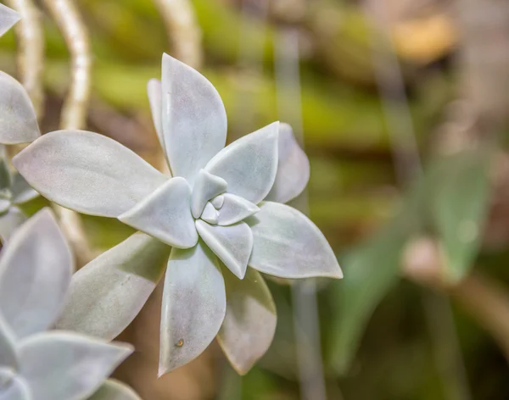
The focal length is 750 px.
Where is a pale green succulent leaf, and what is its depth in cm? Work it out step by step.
Position in the image: (87, 173)
Edge pixels: (14, 158), (157, 186)
Apparent size = √((157 - 14)² + (186 - 158)²) = 146 px
True size ≈ 3.5 cm
Depth = focal length · true size / apparent size = 750 · 3.5 / 146 = 18.0 cm
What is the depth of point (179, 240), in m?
0.18
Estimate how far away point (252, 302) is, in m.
0.20
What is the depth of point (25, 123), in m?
0.18
